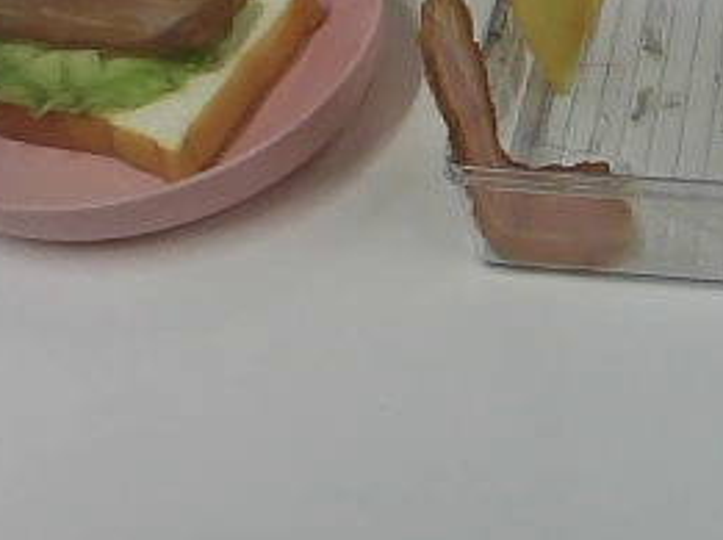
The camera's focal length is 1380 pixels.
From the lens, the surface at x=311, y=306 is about 48.4cm away.
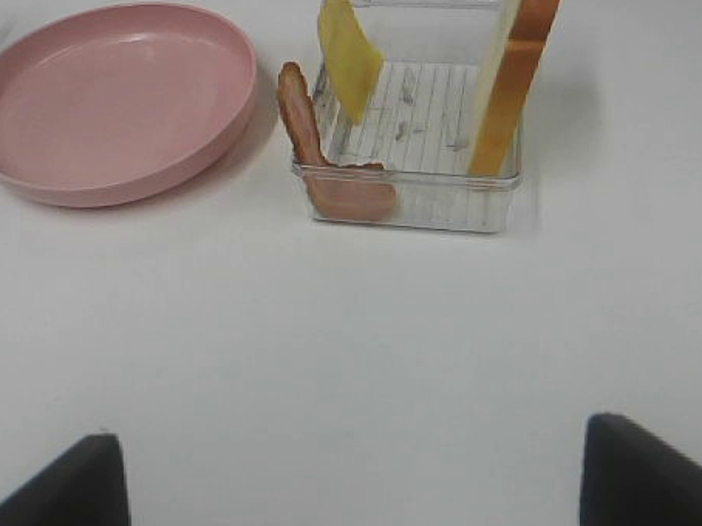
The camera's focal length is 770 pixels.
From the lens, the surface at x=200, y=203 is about 50.1cm away.
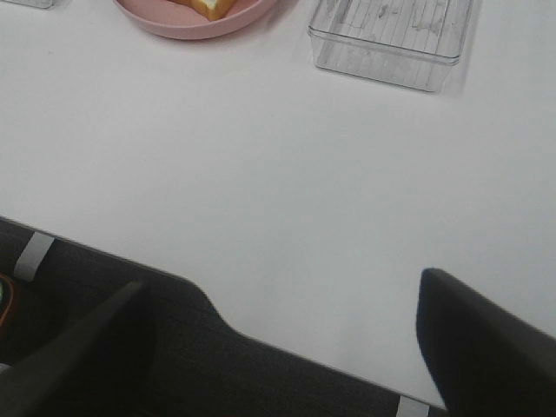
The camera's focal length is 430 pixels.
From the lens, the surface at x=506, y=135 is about 38.0cm away.
